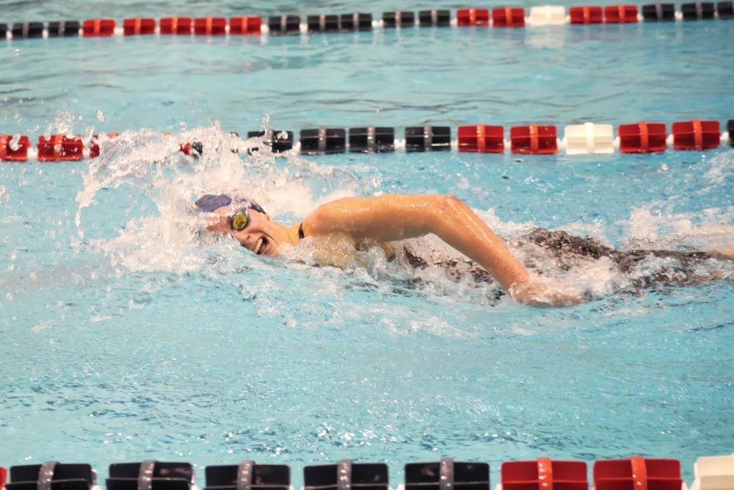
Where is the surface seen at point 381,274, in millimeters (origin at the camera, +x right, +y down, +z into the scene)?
(57, 117, 7699)

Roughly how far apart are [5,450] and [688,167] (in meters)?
5.45

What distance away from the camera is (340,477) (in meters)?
5.06

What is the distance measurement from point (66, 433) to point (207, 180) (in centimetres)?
362

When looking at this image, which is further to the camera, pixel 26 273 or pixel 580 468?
pixel 26 273

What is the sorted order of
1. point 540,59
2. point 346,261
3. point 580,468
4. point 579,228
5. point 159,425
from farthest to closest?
point 540,59
point 579,228
point 346,261
point 159,425
point 580,468

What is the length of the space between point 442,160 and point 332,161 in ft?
2.13

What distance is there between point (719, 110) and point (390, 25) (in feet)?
16.8

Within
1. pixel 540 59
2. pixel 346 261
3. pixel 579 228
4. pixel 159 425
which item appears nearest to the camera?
pixel 159 425

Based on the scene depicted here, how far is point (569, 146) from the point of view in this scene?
11.2 m

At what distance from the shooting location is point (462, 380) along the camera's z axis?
643cm

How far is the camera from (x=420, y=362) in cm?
667

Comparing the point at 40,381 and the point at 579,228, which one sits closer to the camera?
the point at 40,381

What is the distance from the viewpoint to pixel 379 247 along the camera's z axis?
25.0ft

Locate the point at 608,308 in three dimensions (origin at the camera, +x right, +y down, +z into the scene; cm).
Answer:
(89, 23, 709)

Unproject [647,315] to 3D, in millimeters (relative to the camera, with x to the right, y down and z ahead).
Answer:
(1026, 258, 7059)

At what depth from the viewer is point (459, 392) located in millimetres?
6285

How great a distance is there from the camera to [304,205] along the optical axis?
9.87 meters

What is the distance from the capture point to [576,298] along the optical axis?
21.9 ft

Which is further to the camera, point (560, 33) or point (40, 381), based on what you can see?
point (560, 33)

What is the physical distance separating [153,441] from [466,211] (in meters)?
1.57

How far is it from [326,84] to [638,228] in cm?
522

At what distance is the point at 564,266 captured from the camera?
24.4ft
